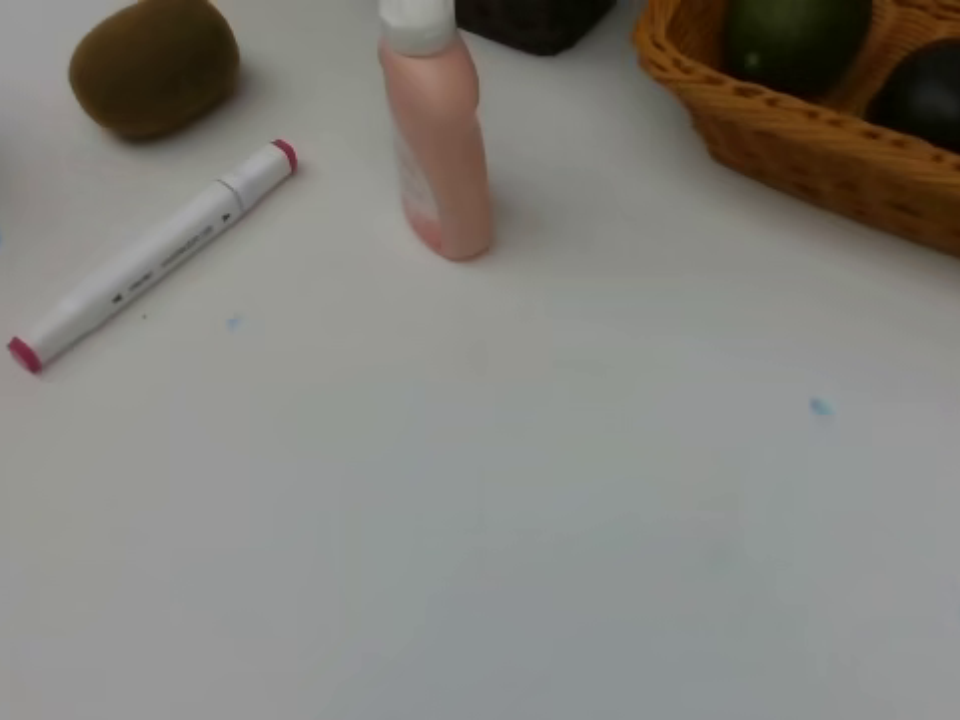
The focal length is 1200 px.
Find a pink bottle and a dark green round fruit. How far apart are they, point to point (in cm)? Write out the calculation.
Pink bottle: pixel (430, 74), depth ≈ 45.8 cm
Dark green round fruit: pixel (955, 94), depth ≈ 47.4 cm
Difference across the image ≈ 20.4 cm
Depth difference = 47.4 - 45.8 = 1.6 cm
Straight-line distance = sqrt(difference across the image^2 + depth difference^2) = sqrt(20.4^2 + 1.6^2) = 20.5 cm
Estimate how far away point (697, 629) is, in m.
0.425
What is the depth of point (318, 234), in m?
0.535
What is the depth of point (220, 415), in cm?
48.1
